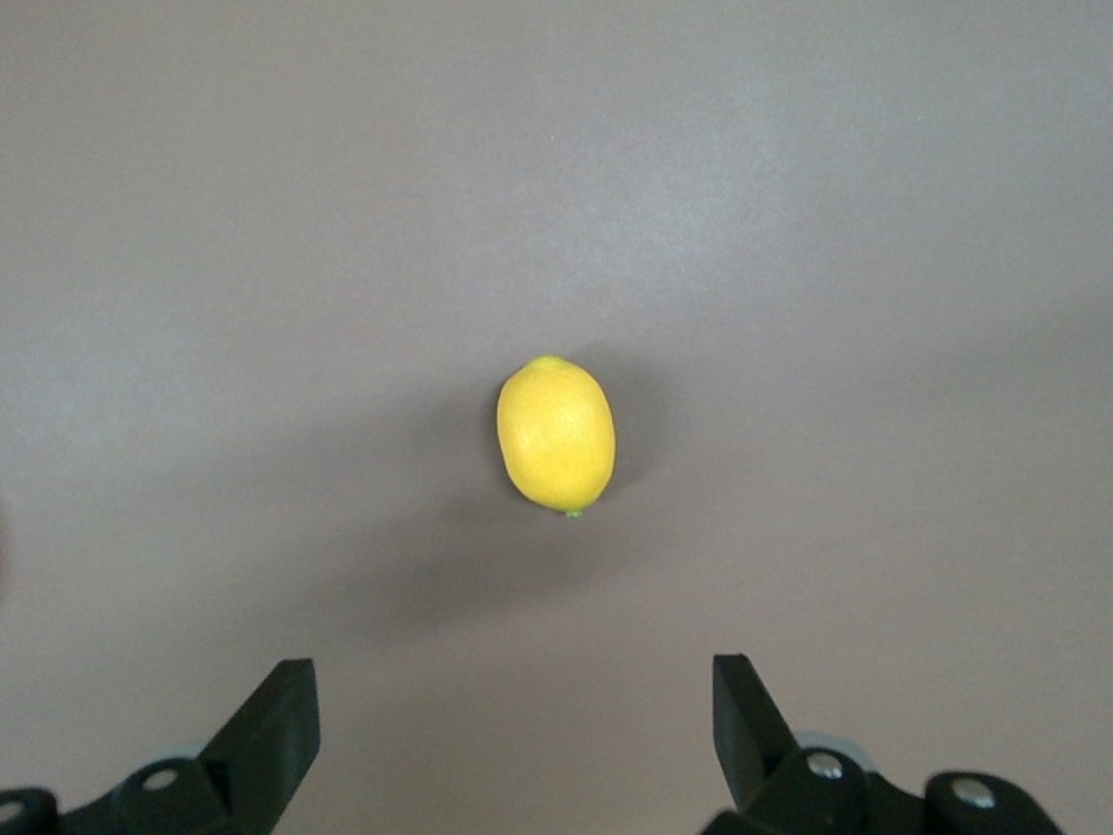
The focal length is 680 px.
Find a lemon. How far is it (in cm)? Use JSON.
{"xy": [553, 409], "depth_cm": 35.6}
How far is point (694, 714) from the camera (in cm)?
43.9
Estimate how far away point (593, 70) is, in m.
0.375
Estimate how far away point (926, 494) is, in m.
0.412
